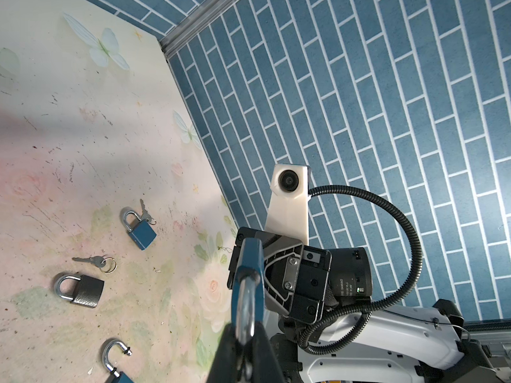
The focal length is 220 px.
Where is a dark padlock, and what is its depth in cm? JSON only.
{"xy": [87, 290], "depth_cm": 27.5}
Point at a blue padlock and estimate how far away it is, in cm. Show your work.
Position in the image: (142, 233)
Edge pixels: (125, 207), (152, 240)
Apparent span = sqrt((152 - 125)^2 + (240 - 207)^2) = 43 px
True span: about 6.8 cm
Depth = focal length * true span / apparent span = 220 * 6.8 / 43 = 34.8 cm
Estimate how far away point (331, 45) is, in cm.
53.6
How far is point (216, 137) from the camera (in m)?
0.704
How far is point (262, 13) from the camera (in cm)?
56.5
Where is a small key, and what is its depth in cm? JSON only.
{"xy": [96, 261], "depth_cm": 30.4}
